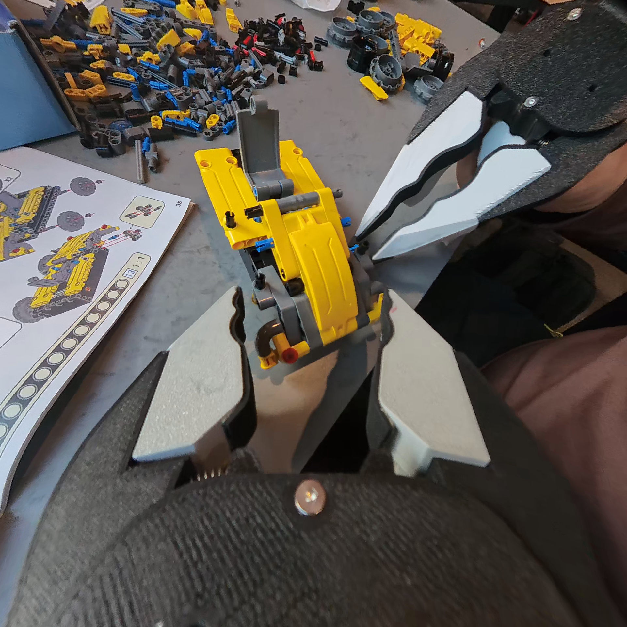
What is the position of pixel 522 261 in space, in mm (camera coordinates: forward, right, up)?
(648, 513, 128)

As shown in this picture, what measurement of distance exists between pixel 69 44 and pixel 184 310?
26.0 cm

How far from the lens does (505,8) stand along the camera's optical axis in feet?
1.514

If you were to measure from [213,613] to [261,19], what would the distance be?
17.71 inches

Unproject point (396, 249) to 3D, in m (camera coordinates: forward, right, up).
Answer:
(0.172, 0.054, 0.042)

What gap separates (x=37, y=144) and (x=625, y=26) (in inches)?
13.45

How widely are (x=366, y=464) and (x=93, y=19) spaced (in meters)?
0.399

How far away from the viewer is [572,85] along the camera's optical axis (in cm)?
13.2

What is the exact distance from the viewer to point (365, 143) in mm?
255

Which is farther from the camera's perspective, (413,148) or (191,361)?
(413,148)

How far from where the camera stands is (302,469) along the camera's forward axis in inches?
5.38

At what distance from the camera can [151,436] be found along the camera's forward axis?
2.52 inches

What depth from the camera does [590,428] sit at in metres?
0.156

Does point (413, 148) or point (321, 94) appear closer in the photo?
point (413, 148)

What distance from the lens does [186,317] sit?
155 mm

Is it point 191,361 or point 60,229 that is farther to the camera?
point 60,229

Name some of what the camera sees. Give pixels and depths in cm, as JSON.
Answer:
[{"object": "grey table", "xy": [342, 122], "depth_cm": 26.2}, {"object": "yellow model", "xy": [298, 244], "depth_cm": 12.7}]

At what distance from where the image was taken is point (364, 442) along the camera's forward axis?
0.152 m
